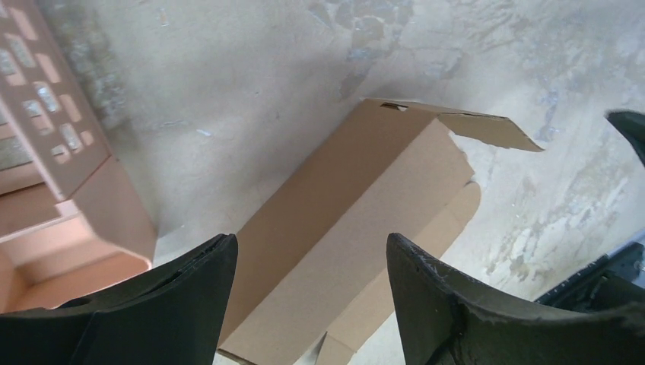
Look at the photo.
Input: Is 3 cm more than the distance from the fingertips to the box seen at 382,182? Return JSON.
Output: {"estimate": false}
